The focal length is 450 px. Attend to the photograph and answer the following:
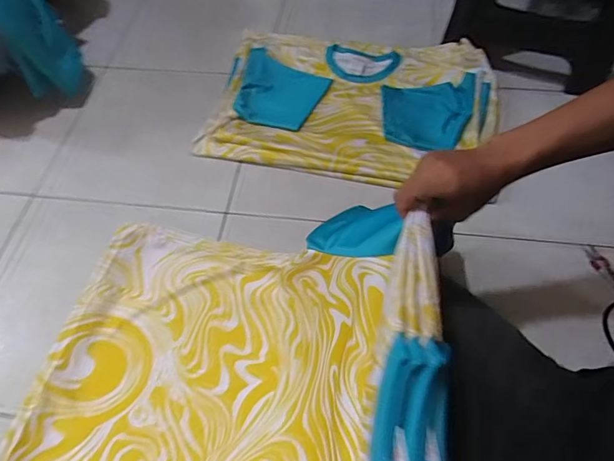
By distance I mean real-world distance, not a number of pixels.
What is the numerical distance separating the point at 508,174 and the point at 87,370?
655 mm

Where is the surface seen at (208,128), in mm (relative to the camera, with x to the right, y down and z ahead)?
(-200, -207, 910)

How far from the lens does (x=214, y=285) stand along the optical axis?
76.2 cm

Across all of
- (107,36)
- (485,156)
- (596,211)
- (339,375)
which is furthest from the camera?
(107,36)

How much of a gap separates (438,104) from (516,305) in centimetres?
43.4

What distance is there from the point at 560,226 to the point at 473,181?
41.2 centimetres

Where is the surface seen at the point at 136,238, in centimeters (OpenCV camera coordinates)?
(-30.5, 1.5, 80.6)

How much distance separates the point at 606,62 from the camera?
2.937 ft

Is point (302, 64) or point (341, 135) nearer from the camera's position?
point (341, 135)

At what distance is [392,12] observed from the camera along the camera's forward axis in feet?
3.982

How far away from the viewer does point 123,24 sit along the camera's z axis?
119.7 centimetres

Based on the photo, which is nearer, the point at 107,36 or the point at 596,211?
the point at 596,211

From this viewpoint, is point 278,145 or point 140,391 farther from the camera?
point 278,145

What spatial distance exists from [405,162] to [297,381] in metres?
0.449

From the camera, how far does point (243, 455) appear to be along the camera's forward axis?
62.7 centimetres

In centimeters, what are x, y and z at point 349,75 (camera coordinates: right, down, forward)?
(9.3, -34.1, 99.3)

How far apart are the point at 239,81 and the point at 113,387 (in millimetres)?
653

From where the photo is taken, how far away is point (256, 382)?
686 mm

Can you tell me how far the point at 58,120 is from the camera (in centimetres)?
103.0

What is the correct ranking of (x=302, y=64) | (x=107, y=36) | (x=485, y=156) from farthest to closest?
(x=107, y=36) → (x=302, y=64) → (x=485, y=156)

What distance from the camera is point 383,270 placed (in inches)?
21.42

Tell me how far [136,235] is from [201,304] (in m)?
0.184

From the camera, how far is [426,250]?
44.1 centimetres
